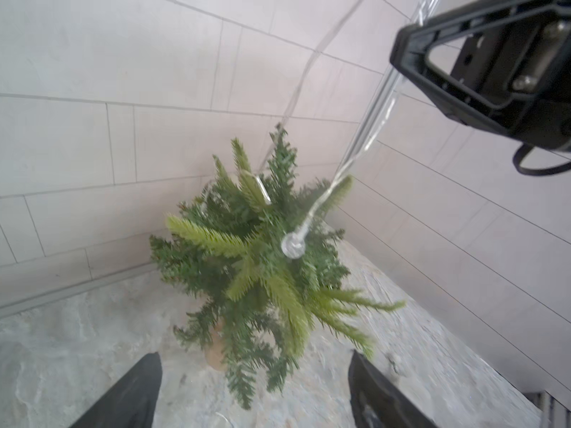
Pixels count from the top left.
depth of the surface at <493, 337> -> Roughly 28.2 in.
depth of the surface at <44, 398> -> Roughly 11.2 in.
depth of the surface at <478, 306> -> Roughly 28.7 in.
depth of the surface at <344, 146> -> Roughly 32.6 in.
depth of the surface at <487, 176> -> Roughly 26.4 in.
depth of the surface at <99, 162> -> Roughly 14.4 in.
